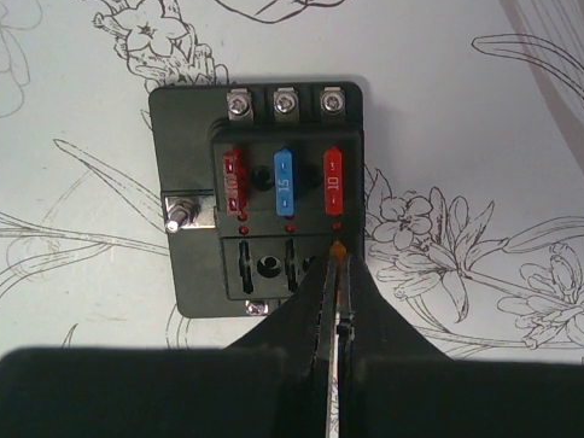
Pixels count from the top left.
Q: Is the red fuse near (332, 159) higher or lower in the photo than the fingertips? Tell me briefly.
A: The red fuse near (332, 159) is higher in the photo.
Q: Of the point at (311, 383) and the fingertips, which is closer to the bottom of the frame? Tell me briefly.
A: The point at (311, 383) is closer to the bottom edge than the fingertips.
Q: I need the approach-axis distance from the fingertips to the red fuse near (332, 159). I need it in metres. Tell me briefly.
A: Estimated 0.023 m.
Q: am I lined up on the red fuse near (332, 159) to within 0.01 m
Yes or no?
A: no
